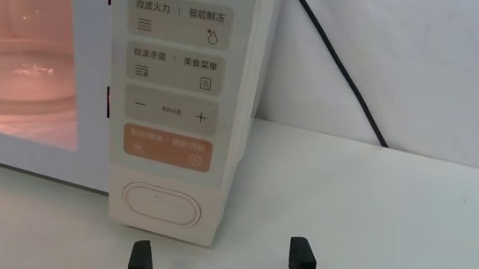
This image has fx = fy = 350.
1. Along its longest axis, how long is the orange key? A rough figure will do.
Roughly 59 millimeters
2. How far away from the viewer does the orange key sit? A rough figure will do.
Roughly 224 millimeters
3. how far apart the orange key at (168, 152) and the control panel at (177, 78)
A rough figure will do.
Roughly 50 millimeters
